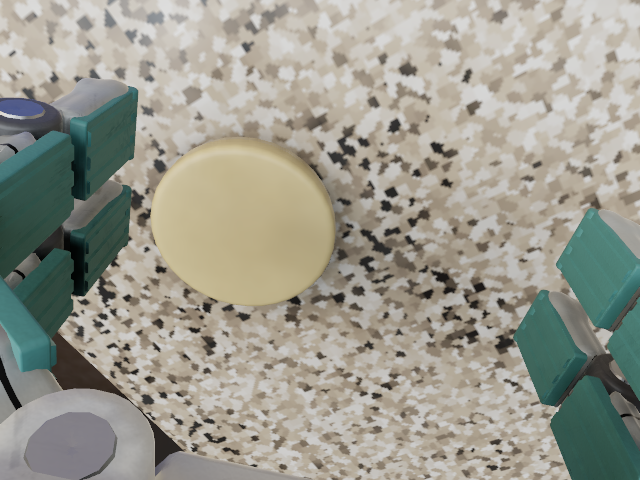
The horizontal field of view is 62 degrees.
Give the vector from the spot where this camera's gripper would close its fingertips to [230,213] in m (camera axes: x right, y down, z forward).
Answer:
(-0.041, -0.006, 0.050)

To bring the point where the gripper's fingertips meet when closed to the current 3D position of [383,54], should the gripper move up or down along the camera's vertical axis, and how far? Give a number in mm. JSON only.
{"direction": "up", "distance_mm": 58}

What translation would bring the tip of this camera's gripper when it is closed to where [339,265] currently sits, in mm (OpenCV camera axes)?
(1, 15, 75)

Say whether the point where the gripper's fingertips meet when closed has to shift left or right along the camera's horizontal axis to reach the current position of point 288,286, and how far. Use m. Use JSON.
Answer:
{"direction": "left", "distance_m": 0.020}

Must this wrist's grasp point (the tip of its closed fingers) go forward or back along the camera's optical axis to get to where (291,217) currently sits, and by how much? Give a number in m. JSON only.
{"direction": "forward", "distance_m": 0.049}

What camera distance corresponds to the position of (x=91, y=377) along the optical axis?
1520 mm

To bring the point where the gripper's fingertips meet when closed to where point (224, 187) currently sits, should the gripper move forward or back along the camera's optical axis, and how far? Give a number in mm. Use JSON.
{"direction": "forward", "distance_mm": 44}

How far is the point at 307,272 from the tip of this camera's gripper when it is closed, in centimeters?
6.5

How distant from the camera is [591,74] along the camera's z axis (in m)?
0.177

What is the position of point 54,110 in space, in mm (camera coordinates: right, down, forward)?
(-54, -26, 108)

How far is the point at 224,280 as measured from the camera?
215 millimetres

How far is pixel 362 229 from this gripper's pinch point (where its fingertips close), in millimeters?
66

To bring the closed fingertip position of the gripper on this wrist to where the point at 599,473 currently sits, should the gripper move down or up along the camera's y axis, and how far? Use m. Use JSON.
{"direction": "down", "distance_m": 0.054}

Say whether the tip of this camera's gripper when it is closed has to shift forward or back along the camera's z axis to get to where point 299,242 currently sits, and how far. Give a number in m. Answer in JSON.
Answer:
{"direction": "forward", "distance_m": 0.055}

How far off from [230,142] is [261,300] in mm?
68

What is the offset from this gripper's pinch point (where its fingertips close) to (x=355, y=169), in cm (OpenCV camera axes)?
(0.6, -2.2, 5.1)

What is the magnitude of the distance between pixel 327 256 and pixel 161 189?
0.221ft

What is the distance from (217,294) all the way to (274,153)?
0.221ft

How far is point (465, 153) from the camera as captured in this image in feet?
0.636

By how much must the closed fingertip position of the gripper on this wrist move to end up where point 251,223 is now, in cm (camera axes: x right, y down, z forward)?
(-3.3, -0.2, 5.2)
